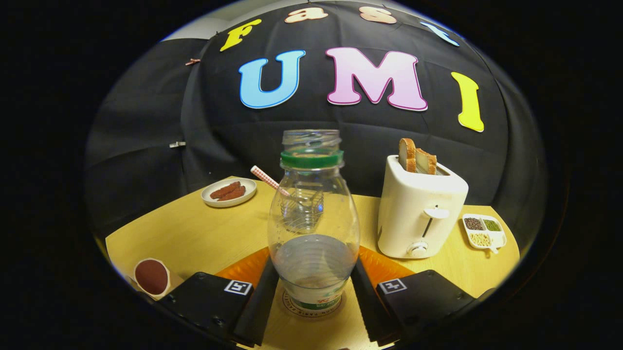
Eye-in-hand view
I'd like the distance from the camera to the yellow table near <194, 233>. Reply in plain English. -> From the lens, the yellow table near <194, 233> is about 28.2 cm away.
Which one is closer to the lens, the orange mat near <384, 266> or the white toaster near <419, 209>, in this image? Reply in plain English. -> Depth-wise, of the orange mat near <384, 266> and the white toaster near <419, 209>, the nearer is the orange mat.
Find the depth of point <423, 274>. Reply in plain English. -> The camera's distance to point <423, 274> comes out to 6.4 cm.
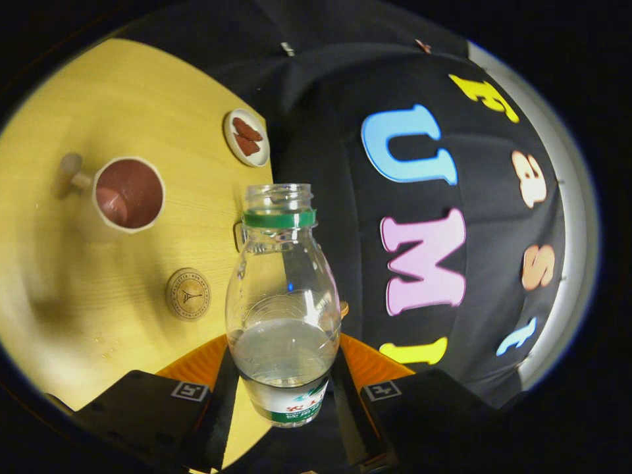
I'd like the distance from the camera to the bottle near <282, 289>. Reply in plain English. -> From the lens, the bottle near <282, 289> is about 8.6 cm away.
Which one is closer to the lens, the small dish near <247, 137> or the round coaster near <187, 293>, in this image? Reply in plain English. -> Depth-wise, of the small dish near <247, 137> and the round coaster near <187, 293>, the nearer is the round coaster.
Find the depth of the cup near <128, 193>. Reply in plain English. -> The camera's distance to the cup near <128, 193> comes out to 16.6 cm.
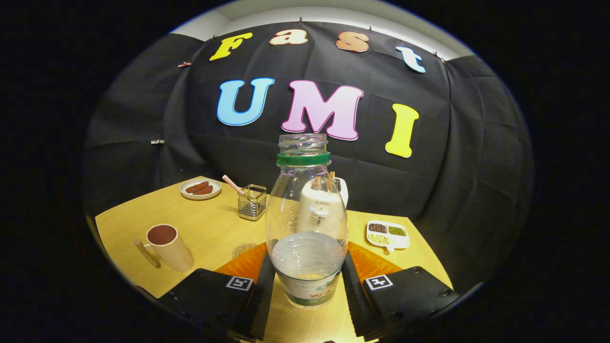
I'd like the distance from the camera to point <305, 174>. Reply in plain English. -> From the lens, point <305, 174> is about 8.6 cm away.
Which one is closer to the lens, the wooden table near <209, 228> or point <277, 79>, in this image? Reply in plain English. -> Depth-wise, of the wooden table near <209, 228> and point <277, 79>, the nearer is the wooden table near <209, 228>.
Find the depth of point <315, 97>. Reply in plain English. -> The camera's distance to point <315, 97> comes out to 64.1 cm.
